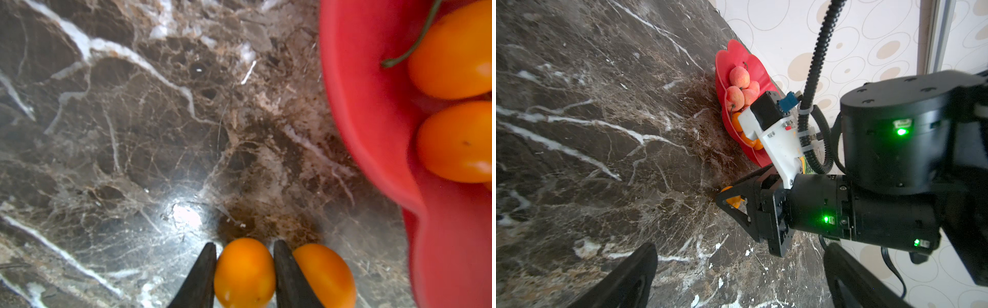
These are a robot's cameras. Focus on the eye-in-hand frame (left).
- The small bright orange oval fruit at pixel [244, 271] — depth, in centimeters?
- Looks like 7.8 centimeters.
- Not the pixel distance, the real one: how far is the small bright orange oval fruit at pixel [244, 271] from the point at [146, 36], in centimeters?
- I get 11.5 centimeters.
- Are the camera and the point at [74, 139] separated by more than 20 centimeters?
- No.
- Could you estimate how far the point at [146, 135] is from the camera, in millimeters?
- It's about 94 millimeters away.
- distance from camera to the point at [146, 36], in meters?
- 0.085 meters.
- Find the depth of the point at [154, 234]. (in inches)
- About 4.1 inches.
